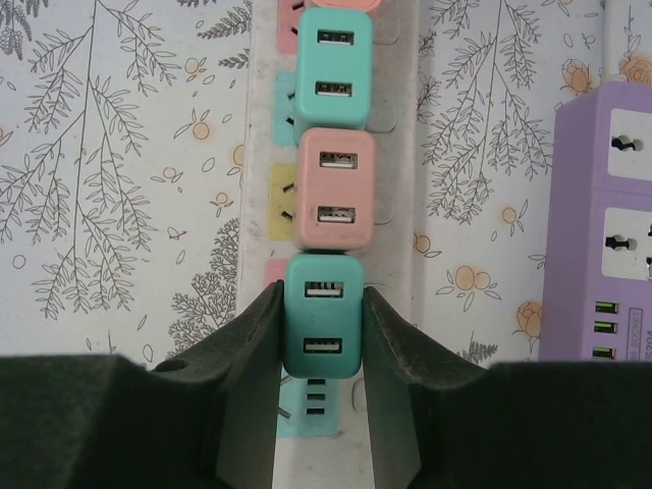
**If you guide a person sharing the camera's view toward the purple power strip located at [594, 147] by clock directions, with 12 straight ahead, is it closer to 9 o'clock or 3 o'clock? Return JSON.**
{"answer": "3 o'clock"}

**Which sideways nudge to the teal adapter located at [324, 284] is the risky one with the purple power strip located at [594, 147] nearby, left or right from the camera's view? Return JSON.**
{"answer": "right"}

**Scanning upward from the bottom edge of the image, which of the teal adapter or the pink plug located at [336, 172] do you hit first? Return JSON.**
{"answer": "the teal adapter"}

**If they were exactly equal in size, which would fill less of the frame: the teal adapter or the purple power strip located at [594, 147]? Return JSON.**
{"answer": "the purple power strip"}

